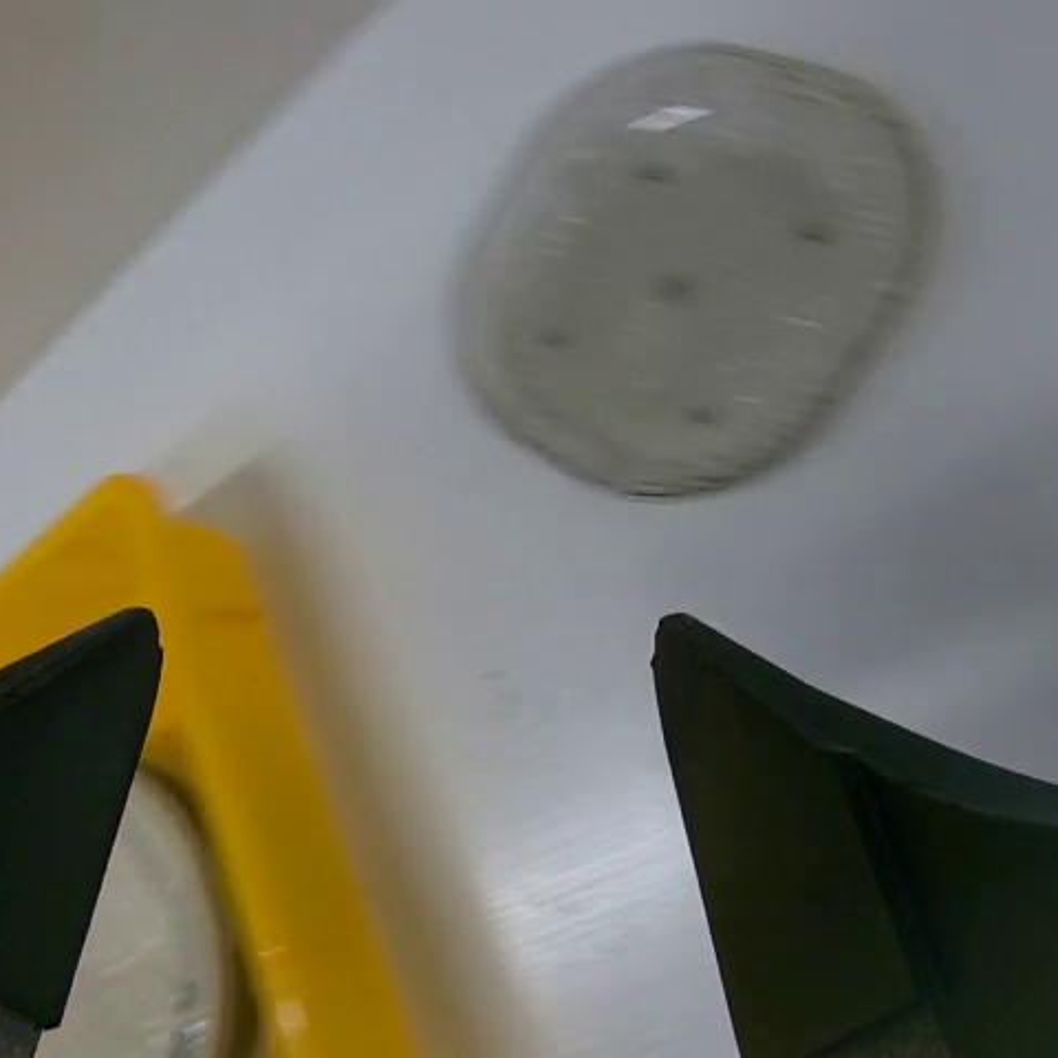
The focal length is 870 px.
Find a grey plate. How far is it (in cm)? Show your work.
Location: (704, 247)
Opposite edges: (570, 471), (813, 66)
Span in the image = √((813 - 570)² + (471 - 66)²) = 472 px
True span ≈ 15.8 cm
Depth = focal length × true span / span in the image = 870 × 15.8 / 472 = 29.1 cm
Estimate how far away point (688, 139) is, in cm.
30.5
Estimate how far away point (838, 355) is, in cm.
26.7
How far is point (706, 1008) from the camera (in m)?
0.26
